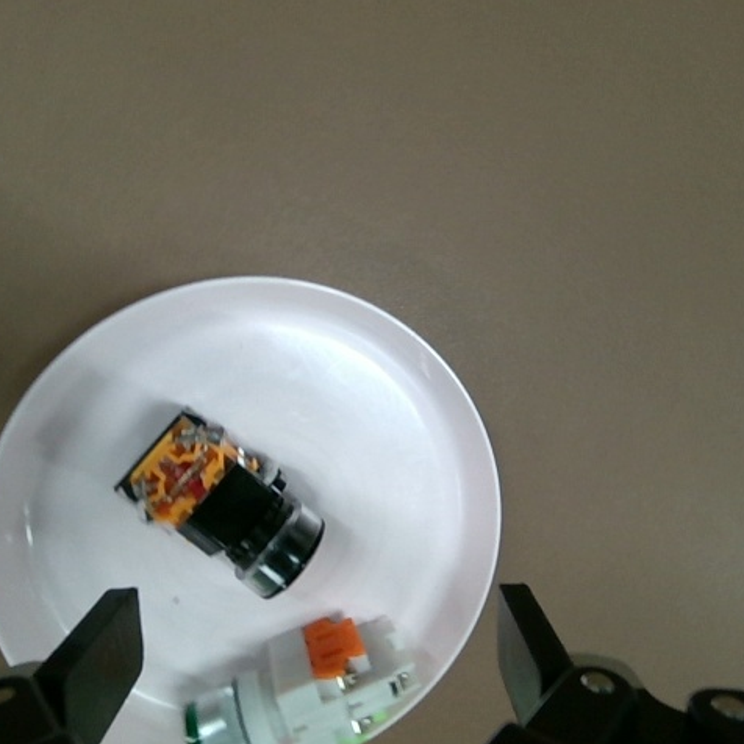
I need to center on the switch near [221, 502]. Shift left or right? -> left
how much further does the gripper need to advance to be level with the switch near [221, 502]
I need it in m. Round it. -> 0.04 meters
